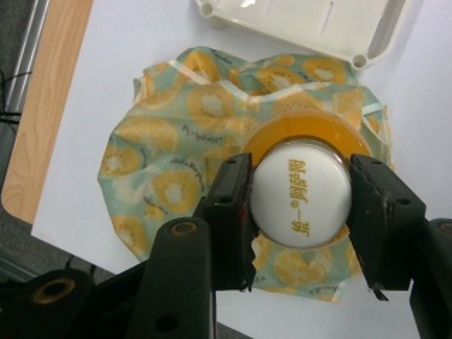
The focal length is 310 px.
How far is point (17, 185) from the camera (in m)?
0.429
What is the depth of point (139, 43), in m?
0.361
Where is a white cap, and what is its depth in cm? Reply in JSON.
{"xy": [300, 199], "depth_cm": 9.4}
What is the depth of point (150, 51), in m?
0.359
